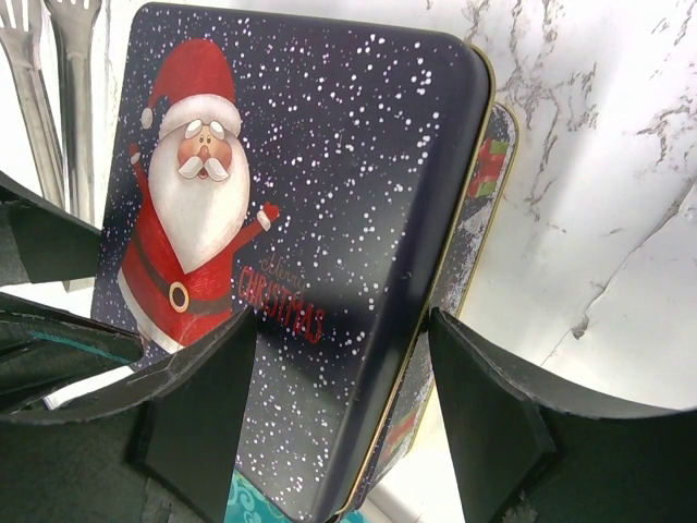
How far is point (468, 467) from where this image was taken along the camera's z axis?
0.105 m

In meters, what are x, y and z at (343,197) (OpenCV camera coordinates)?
(-0.001, -0.019, 0.127)

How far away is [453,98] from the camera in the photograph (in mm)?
107

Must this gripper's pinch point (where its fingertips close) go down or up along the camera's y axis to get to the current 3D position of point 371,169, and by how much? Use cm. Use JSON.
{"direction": "up", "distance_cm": 4.7}

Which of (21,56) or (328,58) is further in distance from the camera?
(21,56)

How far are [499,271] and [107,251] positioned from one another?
7.25 inches

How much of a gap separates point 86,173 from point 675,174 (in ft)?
1.273

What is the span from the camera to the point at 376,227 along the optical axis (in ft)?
0.396

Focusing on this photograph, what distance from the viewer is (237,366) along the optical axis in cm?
12.5

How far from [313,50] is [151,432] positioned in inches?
4.41

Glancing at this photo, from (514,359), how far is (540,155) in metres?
0.085

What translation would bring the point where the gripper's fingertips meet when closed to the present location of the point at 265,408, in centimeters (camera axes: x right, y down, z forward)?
(-2.7, 3.1, 0.3)

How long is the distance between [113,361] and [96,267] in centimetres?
8.1

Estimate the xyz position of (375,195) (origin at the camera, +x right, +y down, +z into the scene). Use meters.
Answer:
(0.008, -0.019, 0.120)

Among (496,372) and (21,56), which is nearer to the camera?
(496,372)

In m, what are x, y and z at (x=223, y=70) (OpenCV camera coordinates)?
(-0.044, -0.069, 0.152)

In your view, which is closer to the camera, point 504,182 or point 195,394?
point 195,394

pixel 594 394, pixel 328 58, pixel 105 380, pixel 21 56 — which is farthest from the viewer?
pixel 105 380

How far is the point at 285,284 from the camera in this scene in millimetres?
141

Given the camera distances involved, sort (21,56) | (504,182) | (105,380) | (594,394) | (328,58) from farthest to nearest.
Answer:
(105,380)
(21,56)
(504,182)
(328,58)
(594,394)

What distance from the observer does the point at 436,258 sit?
123mm

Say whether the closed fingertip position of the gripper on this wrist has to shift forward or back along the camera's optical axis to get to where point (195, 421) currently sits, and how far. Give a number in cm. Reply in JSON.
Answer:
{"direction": "back", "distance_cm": 5.8}

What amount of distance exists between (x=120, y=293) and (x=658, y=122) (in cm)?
22.7

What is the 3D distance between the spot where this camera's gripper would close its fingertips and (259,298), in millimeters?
30

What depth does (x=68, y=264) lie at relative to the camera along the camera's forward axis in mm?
229

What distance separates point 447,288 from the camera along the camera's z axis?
0.145 metres

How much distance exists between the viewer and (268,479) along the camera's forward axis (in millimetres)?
156
